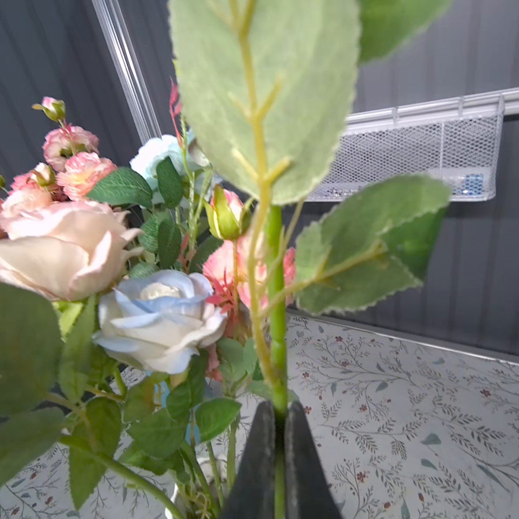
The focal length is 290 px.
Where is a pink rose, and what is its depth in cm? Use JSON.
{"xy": [87, 168], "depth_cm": 41.9}
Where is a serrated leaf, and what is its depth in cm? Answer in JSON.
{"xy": [312, 63], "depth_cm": 5.2}
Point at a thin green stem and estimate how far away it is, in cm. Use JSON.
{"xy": [67, 440], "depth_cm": 15.7}
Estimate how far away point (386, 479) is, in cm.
44.8
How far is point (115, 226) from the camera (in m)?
0.172
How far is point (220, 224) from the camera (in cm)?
18.0
